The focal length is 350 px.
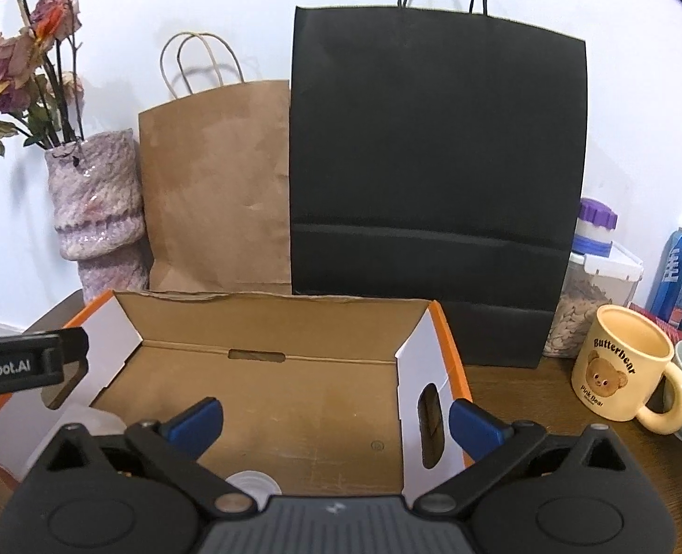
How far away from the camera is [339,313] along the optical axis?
1.008ft

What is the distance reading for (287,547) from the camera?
4.0 centimetres

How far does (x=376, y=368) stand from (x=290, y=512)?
0.277 m

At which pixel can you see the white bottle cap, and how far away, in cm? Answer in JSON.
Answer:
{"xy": [255, 482], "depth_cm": 17.9}

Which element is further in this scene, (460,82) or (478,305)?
(478,305)

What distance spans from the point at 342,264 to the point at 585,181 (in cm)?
32.7

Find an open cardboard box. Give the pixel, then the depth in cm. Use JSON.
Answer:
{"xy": [271, 318], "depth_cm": 31.7}

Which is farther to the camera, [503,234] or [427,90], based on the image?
[503,234]

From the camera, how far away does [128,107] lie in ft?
1.268

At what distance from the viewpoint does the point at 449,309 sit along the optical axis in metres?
0.313

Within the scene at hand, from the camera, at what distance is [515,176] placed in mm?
257

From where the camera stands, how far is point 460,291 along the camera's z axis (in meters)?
0.304

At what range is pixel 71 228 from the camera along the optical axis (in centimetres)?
32.8

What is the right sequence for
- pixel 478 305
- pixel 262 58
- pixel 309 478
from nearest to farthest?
pixel 309 478 < pixel 478 305 < pixel 262 58

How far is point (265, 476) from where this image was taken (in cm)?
18.5

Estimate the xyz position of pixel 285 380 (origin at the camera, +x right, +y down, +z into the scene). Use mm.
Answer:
(-51, 93, 303)

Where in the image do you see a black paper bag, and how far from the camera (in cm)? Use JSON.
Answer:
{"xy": [435, 169], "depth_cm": 27.0}

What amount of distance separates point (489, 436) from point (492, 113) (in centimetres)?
25.0

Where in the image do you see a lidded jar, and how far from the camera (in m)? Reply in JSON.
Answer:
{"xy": [584, 290], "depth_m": 0.290}

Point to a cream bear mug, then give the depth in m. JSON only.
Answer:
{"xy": [627, 367], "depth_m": 0.218}

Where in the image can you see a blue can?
[680,276]

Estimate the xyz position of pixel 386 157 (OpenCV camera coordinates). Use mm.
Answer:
(37, -99, 274)

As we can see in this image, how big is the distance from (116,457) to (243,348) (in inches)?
10.71
